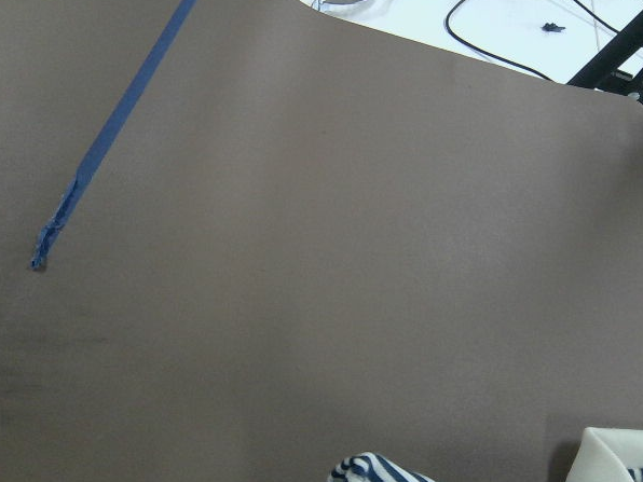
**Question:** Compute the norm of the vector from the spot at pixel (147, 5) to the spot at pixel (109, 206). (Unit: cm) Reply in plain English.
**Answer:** I'd say 17.0 centimetres.

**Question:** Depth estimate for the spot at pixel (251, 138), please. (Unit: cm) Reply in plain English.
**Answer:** It's 30.9 centimetres away.

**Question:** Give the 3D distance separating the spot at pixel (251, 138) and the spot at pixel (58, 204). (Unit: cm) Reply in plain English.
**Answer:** ~11.5 centimetres

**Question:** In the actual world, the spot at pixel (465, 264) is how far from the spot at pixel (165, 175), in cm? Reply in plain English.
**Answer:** Close to 17.8 centimetres.

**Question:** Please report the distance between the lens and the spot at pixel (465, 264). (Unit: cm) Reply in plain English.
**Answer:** Approximately 28.8 centimetres.

